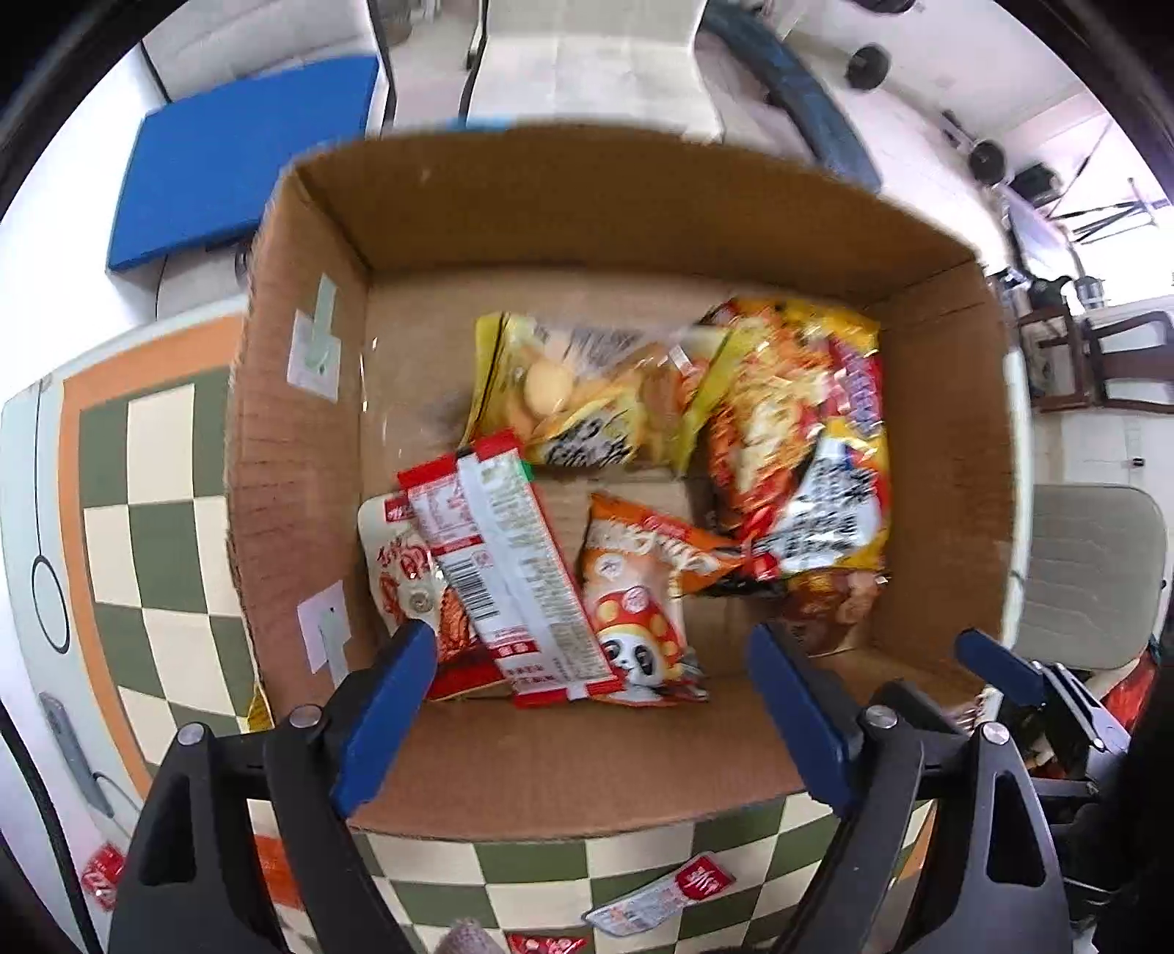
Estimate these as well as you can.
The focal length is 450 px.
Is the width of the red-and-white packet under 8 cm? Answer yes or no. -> yes
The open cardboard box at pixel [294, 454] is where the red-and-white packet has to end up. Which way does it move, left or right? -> left
